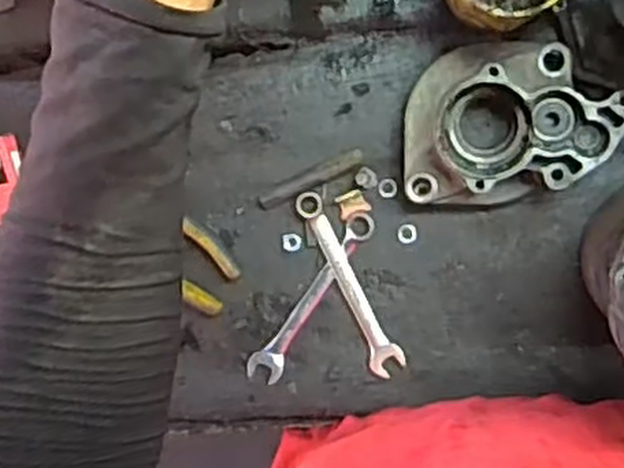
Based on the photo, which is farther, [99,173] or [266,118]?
[266,118]

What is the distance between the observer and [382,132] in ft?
2.001

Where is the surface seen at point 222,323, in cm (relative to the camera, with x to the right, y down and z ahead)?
(-6.8, 6.8, 65.0)

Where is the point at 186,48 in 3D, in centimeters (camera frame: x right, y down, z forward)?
(-4.4, -6.6, 30.6)

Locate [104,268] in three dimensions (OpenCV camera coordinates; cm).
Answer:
(-7.9, 1.3, 33.0)

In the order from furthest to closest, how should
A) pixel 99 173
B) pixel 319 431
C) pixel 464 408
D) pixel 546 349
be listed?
pixel 319 431
pixel 546 349
pixel 464 408
pixel 99 173

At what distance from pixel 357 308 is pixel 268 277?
71mm

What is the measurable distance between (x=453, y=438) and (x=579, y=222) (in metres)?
0.202

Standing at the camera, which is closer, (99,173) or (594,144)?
(99,173)

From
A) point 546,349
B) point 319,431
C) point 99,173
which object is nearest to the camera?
point 99,173

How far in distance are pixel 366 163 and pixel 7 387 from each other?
33.8 cm

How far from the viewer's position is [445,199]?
58.6 cm

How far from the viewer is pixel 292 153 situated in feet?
2.049

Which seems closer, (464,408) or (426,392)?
(464,408)

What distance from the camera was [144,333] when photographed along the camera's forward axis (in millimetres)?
351

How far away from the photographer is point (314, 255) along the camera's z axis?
631 millimetres

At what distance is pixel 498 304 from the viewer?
619mm

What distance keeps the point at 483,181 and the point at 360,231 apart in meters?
0.109

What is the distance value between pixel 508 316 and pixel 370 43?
0.221 metres

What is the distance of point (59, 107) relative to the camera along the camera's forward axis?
316mm

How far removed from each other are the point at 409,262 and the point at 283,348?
0.115 m

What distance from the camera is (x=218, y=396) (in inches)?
26.03

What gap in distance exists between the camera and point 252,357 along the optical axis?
645 millimetres
